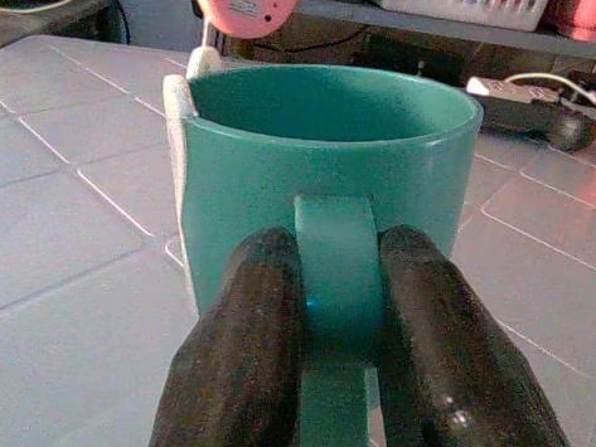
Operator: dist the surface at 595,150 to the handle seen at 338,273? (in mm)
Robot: 561 mm.
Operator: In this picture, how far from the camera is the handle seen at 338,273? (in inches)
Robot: 3.3 in.
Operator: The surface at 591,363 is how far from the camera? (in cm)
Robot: 24.1 cm.
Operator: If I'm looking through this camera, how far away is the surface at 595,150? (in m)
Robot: 0.542 m.
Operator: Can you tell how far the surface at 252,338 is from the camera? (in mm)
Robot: 64 mm.
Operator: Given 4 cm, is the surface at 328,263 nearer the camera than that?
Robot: No.
